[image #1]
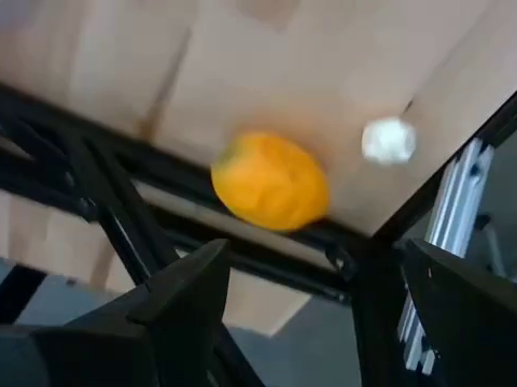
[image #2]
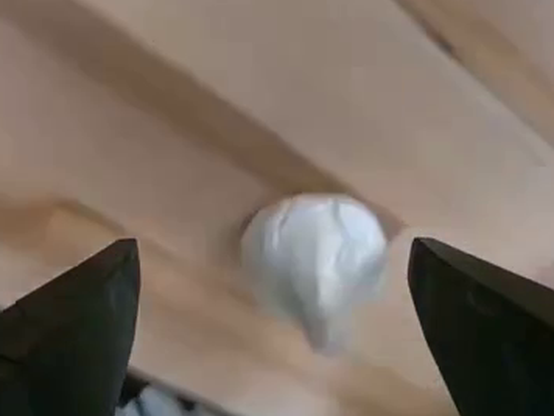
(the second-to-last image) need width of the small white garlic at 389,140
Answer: 3.4 centimeters
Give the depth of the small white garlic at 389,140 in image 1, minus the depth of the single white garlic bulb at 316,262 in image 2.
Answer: 10.8 centimeters
